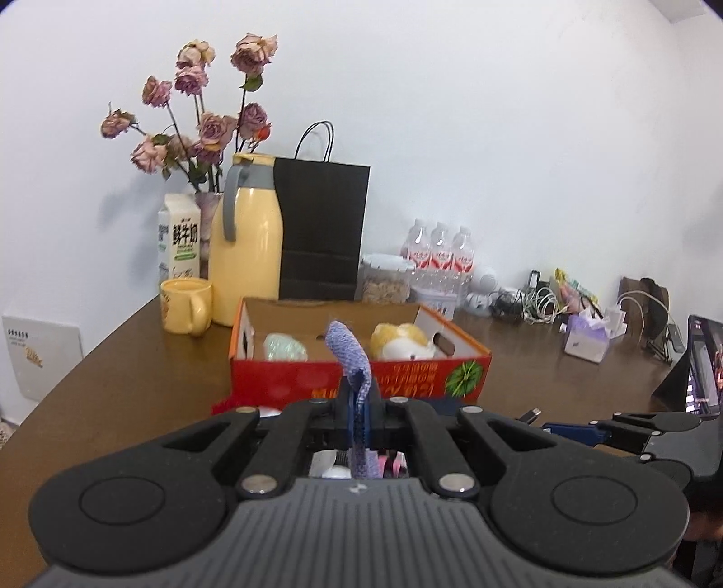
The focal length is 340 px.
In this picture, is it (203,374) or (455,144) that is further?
(455,144)

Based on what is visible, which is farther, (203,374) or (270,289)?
(270,289)

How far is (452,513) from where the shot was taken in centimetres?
5.0

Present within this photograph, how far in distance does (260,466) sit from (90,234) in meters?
0.986

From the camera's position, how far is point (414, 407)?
101 millimetres

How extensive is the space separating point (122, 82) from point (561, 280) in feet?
4.657

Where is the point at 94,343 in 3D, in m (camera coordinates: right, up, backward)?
(-0.800, -0.126, -0.786)

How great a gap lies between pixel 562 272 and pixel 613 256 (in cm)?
33.4

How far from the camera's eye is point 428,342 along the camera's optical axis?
556mm

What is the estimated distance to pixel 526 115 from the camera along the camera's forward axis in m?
0.804

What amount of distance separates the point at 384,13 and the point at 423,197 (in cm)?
54.2

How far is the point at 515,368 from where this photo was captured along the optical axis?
56.0cm

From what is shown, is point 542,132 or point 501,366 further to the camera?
point 542,132

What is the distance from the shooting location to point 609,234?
97.5cm

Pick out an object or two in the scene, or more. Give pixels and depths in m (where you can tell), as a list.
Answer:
- yellow jug (246, 244): 0.553 m
- red cardboard box (406, 379): 0.390 m
- purple cloth (350, 353)
- laptop (703, 367)

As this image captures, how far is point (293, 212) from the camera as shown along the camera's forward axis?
697 millimetres

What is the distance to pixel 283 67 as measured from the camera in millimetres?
676

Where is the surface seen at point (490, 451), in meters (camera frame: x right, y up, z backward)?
(0.031, -0.036, -0.071)
